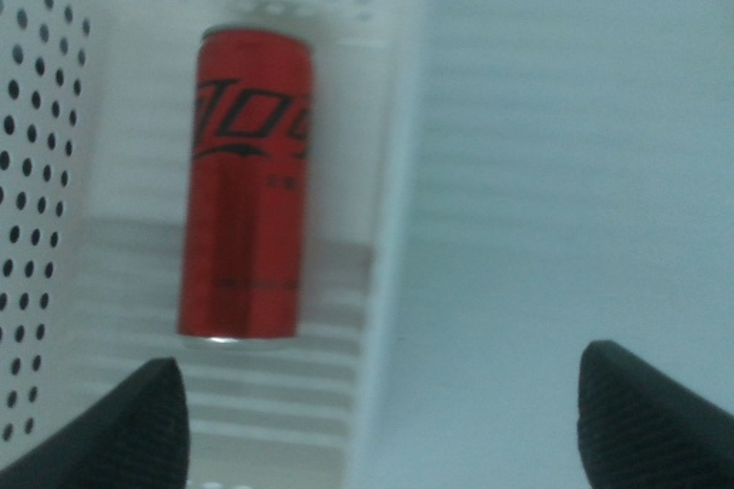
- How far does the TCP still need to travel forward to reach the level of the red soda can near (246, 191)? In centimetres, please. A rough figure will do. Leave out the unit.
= 17
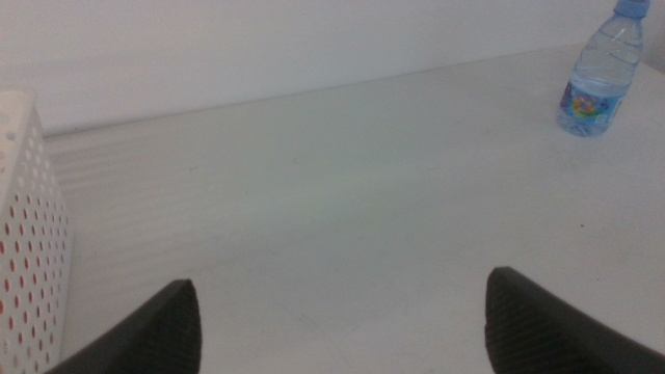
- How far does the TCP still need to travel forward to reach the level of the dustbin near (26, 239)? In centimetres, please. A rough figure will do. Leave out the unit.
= 18
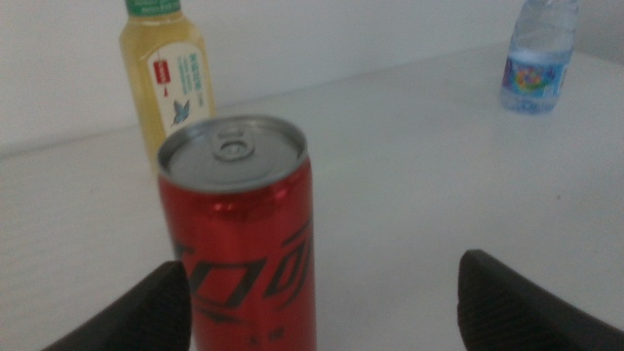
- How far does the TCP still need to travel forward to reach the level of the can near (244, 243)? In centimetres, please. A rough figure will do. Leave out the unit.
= 3
